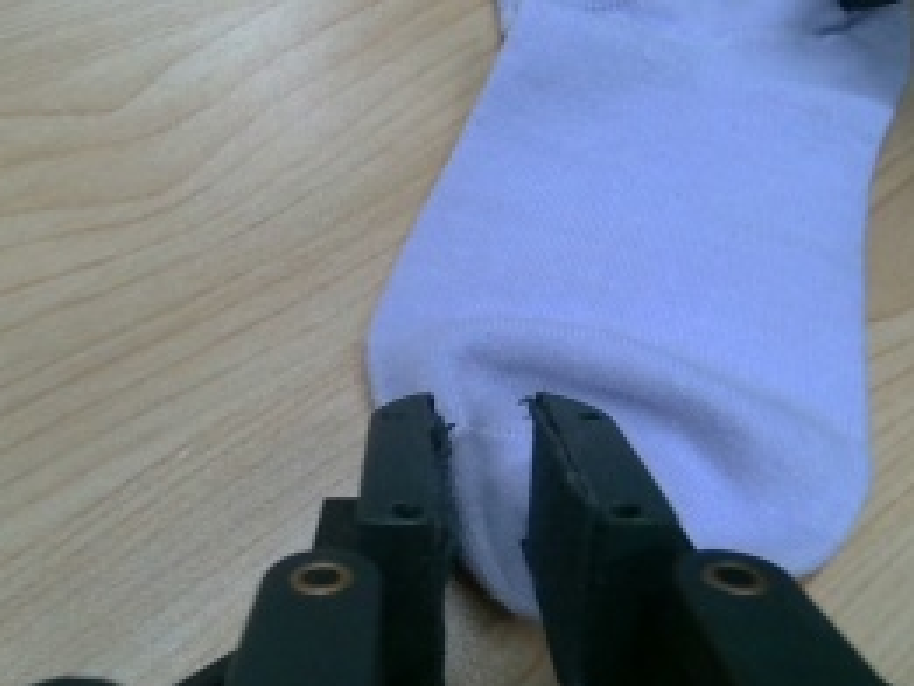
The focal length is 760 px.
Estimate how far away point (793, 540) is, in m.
0.098
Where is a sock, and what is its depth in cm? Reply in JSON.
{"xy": [632, 274], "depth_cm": 12.5}
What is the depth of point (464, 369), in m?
0.108
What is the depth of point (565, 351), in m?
0.108
